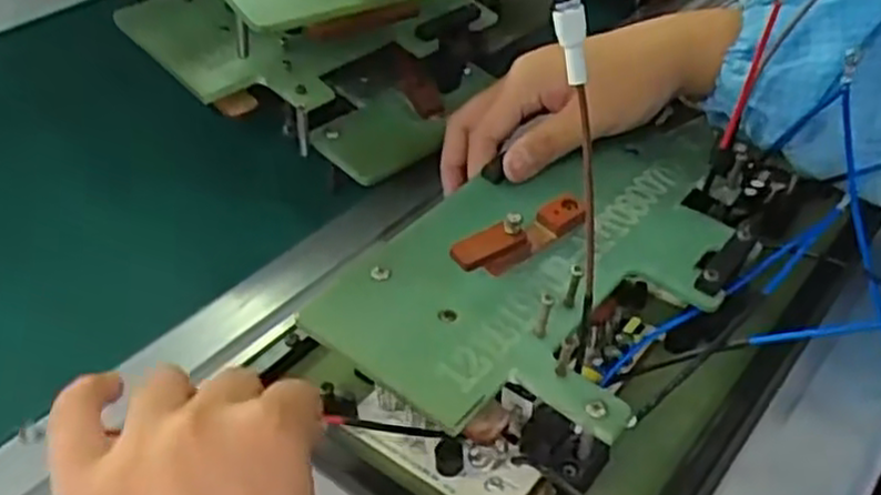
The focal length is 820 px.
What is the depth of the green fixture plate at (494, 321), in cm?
37.7
